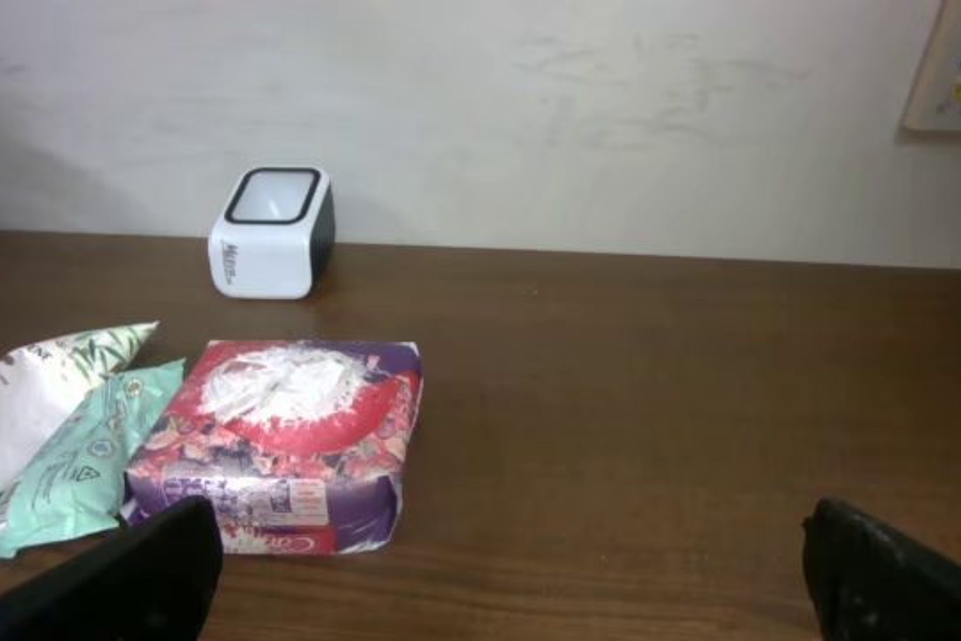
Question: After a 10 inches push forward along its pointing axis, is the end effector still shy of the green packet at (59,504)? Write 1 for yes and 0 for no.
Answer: 0

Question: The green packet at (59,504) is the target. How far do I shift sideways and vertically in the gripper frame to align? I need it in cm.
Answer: left 21.2; down 12.3

